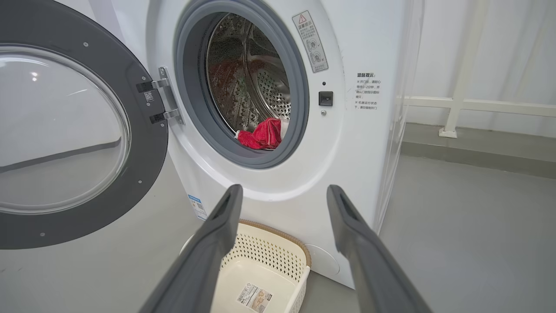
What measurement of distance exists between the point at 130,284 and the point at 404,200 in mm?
876

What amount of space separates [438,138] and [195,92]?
3.264ft

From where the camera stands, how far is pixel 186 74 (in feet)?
1.514

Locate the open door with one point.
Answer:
[65, 130]

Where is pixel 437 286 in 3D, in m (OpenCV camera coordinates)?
(0.366, 0.305, 0.474)

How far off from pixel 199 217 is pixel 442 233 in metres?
0.758

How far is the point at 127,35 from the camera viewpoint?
454 millimetres

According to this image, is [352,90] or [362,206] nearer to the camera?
[352,90]

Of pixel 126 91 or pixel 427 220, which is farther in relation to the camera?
pixel 427 220

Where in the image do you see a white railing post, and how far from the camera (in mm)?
[456, 104], 858 mm

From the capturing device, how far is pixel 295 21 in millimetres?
286

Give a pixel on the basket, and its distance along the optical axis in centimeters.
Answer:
(269, 256), 54.2 centimeters

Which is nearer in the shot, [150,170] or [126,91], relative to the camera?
[126,91]

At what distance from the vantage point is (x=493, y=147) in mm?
827

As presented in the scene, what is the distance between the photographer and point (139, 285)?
1.851 feet

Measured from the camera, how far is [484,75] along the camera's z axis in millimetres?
821

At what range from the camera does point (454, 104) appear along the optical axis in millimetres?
863

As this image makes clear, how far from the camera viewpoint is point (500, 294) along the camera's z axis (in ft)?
1.434

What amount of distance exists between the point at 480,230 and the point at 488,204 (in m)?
0.141

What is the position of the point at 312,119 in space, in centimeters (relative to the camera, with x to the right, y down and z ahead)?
(5.7, -5.5, 34.4)
